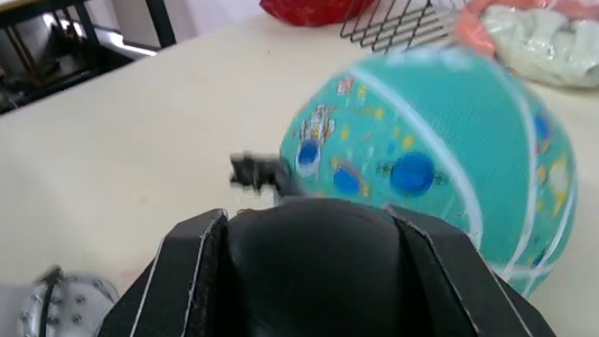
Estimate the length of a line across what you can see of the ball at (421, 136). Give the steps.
Physical span ≈ 16.2 cm
Opposite edges: (320, 89), (575, 208)
Span in the image = sqrt((575 - 320)^2 + (208 - 89)^2) = 281 px
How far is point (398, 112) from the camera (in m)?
0.235
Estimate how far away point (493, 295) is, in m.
0.063
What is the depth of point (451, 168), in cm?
22.0
